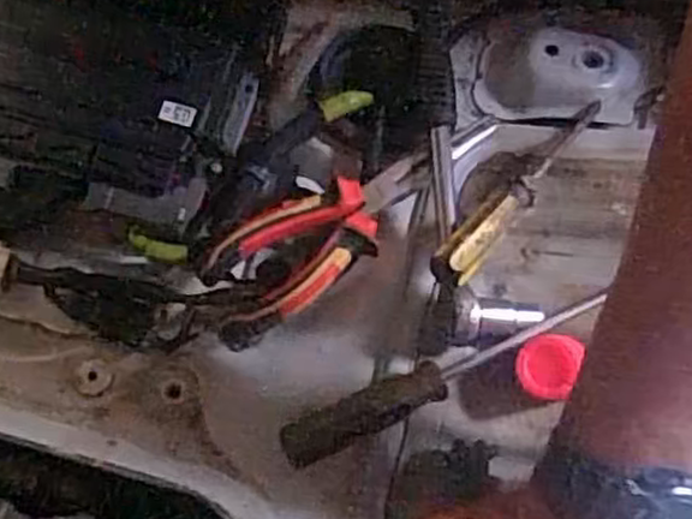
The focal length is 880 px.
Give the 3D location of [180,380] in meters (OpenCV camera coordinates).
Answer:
(-0.092, 0.067, 0.486)

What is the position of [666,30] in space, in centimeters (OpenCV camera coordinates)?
(19.3, -13.8, 53.3)

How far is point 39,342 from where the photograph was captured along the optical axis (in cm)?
48.2

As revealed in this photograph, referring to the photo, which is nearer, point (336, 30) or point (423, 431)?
point (423, 431)

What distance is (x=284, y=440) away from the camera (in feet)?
1.539

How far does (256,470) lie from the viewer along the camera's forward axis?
1.509 feet

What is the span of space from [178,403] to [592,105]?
1.021 feet

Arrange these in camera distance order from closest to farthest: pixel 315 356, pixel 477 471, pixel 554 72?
pixel 477 471
pixel 315 356
pixel 554 72

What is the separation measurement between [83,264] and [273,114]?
15.2 centimetres

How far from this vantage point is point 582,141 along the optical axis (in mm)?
538

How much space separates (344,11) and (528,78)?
0.128 m

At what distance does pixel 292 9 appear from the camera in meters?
0.573

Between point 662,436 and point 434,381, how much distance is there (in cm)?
13.6

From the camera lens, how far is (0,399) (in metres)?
0.465

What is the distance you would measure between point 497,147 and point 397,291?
115mm

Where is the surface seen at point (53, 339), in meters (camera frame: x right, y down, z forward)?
(-0.163, 0.045, 0.484)

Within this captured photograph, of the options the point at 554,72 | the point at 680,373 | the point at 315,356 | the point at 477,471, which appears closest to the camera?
the point at 680,373

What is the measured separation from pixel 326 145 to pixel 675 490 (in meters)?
0.287

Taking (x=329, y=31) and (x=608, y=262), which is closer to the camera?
(x=608, y=262)

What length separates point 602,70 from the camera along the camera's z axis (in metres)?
0.557

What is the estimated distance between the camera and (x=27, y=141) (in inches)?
21.44

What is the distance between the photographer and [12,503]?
0.502m

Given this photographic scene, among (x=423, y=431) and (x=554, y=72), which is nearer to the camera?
(x=423, y=431)
